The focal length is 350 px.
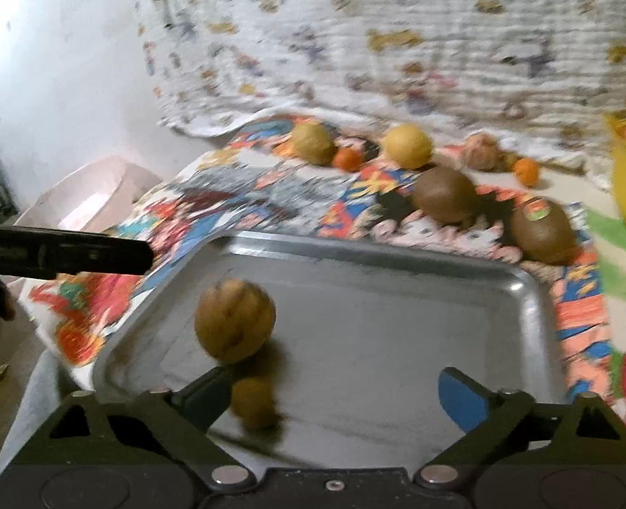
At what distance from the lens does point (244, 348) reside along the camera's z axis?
0.214 metres

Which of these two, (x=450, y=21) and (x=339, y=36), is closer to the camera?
(x=450, y=21)

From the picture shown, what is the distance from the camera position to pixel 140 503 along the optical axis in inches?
1.64

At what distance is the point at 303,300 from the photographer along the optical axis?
27.1 cm

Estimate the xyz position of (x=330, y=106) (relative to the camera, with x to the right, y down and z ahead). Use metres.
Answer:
(0.024, -0.229, 0.517)

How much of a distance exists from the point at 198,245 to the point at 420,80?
345 millimetres

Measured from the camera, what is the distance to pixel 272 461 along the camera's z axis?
0.568ft

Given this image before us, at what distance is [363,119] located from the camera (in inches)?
19.22

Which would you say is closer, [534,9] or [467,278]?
[467,278]

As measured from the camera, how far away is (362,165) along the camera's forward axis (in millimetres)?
443

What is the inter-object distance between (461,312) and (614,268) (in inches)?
6.65

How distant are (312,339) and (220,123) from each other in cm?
54.9

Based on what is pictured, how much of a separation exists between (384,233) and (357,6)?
0.318 metres

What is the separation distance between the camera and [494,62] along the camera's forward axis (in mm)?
357

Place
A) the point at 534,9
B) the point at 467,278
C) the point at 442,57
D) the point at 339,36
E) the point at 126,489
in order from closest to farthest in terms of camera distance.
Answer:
1. the point at 126,489
2. the point at 467,278
3. the point at 534,9
4. the point at 442,57
5. the point at 339,36

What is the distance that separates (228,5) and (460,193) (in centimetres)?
50.2

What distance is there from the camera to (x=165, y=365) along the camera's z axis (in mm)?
234

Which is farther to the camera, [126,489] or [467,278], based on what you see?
[467,278]

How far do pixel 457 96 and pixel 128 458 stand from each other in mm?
487

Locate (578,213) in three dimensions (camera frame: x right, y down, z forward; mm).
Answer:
(273, -49, 296)

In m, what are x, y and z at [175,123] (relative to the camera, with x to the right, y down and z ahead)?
(-0.312, -0.299, 0.727)

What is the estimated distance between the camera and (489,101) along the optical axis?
394 millimetres

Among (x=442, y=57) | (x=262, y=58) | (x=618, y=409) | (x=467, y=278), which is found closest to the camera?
(x=618, y=409)
